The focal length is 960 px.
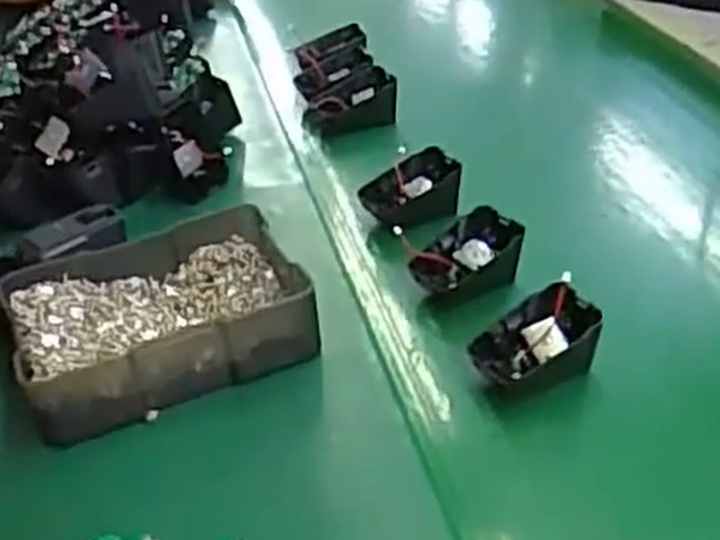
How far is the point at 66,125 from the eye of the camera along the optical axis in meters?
0.711

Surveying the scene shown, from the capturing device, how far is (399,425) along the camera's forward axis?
0.499m

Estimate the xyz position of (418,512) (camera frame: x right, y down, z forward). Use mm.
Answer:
(29, 118, 467)

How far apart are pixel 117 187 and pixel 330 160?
7.66 inches

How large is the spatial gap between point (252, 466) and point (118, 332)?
115 mm

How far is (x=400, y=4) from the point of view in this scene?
1636 millimetres

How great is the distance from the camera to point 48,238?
0.602 metres

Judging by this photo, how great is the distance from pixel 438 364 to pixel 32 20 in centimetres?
66.3

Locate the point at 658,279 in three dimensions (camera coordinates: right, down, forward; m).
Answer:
(0.416, 0.014, 1.340)

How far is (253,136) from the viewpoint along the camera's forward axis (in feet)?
2.589

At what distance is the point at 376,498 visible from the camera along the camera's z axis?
0.474m

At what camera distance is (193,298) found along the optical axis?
59.1cm

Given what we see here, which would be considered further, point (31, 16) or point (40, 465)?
point (31, 16)

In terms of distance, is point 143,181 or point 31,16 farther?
point 31,16

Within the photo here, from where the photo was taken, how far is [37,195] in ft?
2.247

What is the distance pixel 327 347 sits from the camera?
21.27 inches

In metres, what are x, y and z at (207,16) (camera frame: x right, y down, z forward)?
(-0.167, -0.277, 1.053)

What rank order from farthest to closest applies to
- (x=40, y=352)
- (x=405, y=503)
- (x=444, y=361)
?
(x=444, y=361) > (x=40, y=352) > (x=405, y=503)

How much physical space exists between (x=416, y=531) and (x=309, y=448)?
0.072 m

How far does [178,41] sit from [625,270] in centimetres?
84.4

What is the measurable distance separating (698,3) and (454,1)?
692mm

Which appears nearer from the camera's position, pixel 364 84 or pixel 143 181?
pixel 143 181

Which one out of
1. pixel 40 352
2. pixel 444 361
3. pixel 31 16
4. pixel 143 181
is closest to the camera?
pixel 40 352
